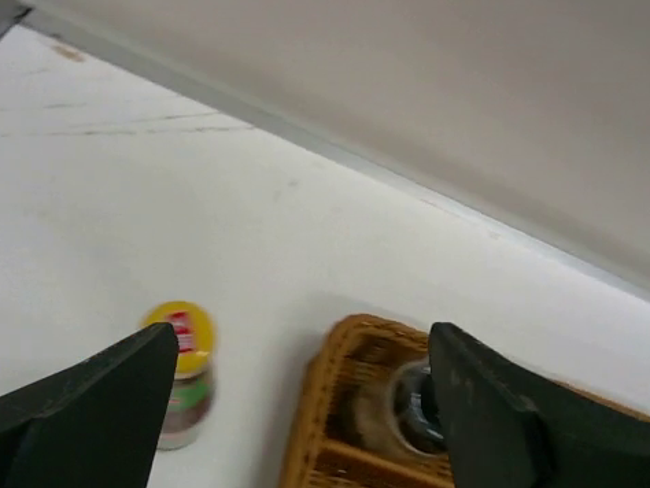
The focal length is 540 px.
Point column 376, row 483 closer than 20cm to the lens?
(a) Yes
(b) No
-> (b)
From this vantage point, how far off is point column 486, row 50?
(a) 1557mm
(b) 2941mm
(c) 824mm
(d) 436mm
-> (d)
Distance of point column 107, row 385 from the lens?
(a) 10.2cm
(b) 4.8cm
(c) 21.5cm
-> (a)
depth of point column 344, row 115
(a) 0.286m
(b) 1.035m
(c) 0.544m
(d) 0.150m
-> (c)
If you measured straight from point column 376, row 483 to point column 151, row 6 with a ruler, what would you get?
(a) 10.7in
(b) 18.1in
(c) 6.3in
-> (b)
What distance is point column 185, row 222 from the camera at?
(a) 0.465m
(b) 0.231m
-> (a)
